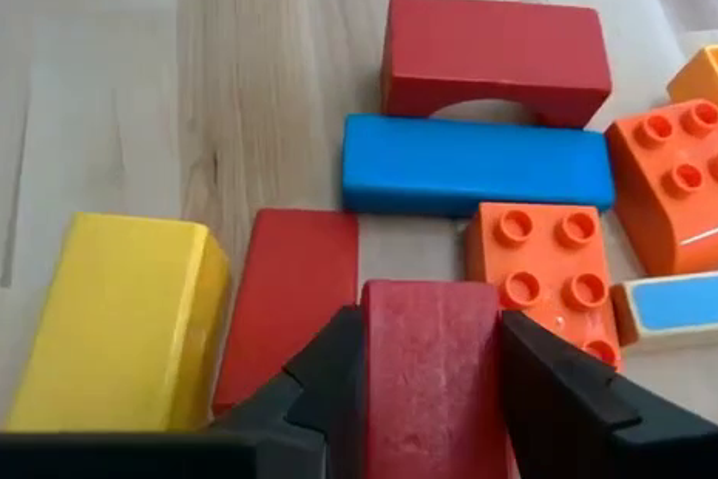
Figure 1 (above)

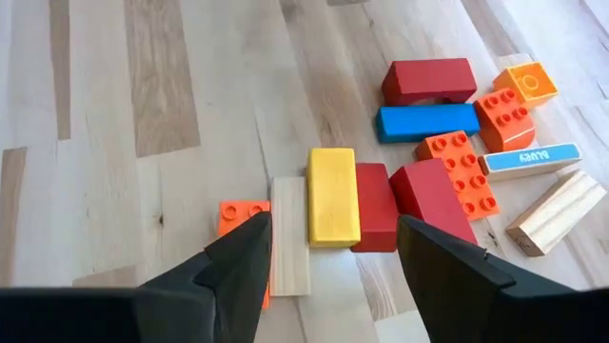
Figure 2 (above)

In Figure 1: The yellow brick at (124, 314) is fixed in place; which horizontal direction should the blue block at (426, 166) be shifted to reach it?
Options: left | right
left
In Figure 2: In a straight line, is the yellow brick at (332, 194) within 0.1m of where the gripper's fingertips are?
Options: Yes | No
Yes
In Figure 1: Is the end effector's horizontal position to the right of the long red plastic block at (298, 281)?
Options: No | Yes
Yes
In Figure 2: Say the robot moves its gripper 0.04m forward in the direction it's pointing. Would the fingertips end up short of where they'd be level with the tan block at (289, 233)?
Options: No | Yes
Yes
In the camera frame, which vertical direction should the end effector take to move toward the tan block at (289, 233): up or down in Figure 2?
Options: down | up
down
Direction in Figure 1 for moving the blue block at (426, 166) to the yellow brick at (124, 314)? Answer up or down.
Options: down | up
down
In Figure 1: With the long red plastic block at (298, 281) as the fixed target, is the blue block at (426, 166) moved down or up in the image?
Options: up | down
down
